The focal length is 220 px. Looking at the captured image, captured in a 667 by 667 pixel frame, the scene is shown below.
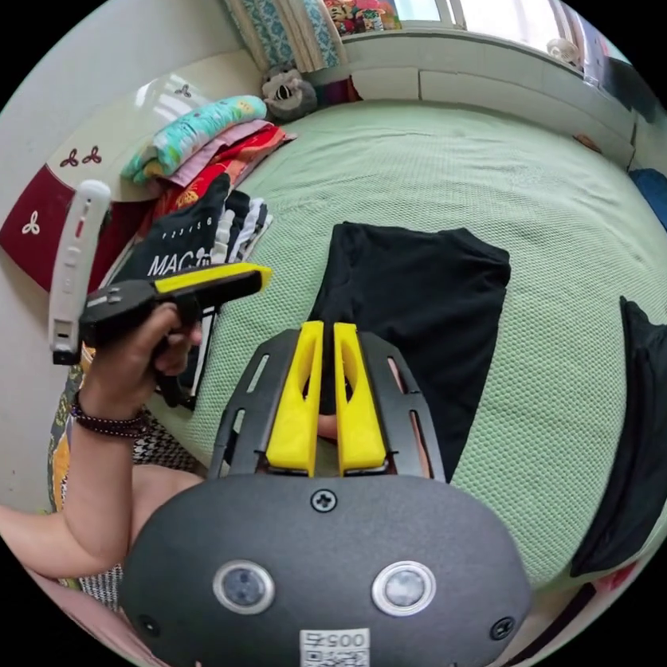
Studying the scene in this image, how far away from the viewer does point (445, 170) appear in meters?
0.444

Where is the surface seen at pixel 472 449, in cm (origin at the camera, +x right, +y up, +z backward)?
(16.9, -14.0, -21.8)

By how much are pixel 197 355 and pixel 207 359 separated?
46mm

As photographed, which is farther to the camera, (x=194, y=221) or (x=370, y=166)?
(x=370, y=166)

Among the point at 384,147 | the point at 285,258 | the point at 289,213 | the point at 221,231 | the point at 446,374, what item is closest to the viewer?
the point at 446,374

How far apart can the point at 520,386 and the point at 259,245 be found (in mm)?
545

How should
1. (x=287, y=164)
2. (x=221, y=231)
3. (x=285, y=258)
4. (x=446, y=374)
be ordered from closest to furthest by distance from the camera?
(x=446, y=374), (x=221, y=231), (x=285, y=258), (x=287, y=164)

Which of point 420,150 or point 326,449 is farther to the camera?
point 420,150

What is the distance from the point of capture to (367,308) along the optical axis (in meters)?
0.324

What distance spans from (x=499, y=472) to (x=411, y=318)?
239mm

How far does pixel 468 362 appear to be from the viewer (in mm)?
260

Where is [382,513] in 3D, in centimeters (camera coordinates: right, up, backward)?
(1.2, -4.5, -4.4)

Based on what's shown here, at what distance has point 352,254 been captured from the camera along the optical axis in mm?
363

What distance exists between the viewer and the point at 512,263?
0.299m

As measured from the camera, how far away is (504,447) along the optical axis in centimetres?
20.5

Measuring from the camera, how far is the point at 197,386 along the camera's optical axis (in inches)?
14.13

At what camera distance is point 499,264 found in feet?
0.896

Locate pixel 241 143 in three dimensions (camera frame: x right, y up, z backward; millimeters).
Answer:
(-386, 793, -685)

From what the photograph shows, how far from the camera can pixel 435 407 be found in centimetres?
25.1

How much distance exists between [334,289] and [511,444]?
0.329 m

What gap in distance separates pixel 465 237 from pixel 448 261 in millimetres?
60

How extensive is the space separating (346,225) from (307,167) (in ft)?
1.416

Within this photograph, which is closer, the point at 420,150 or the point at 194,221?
the point at 194,221
